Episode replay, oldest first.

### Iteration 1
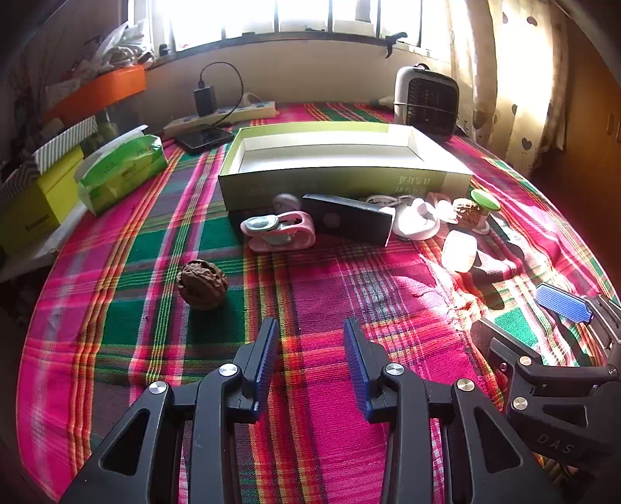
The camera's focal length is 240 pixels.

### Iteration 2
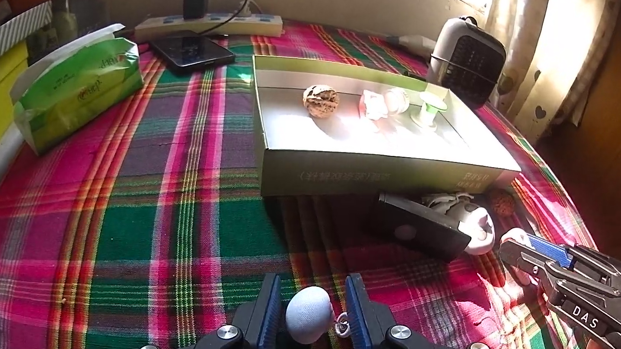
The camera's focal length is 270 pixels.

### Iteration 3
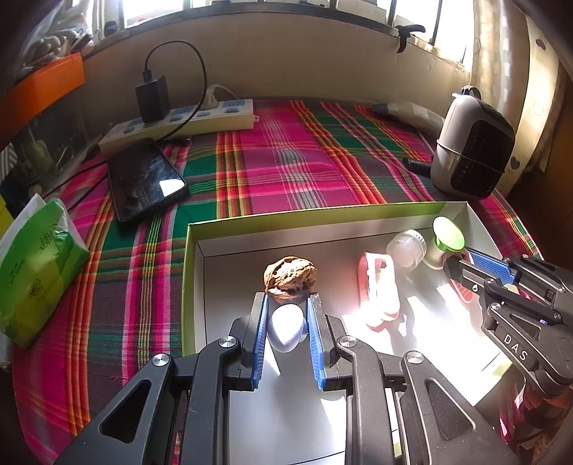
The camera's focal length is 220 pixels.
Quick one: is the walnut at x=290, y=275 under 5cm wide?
Yes
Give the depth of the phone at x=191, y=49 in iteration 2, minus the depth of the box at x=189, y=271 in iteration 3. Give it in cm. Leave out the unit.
15.4
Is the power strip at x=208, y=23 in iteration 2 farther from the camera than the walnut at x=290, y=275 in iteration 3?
Yes
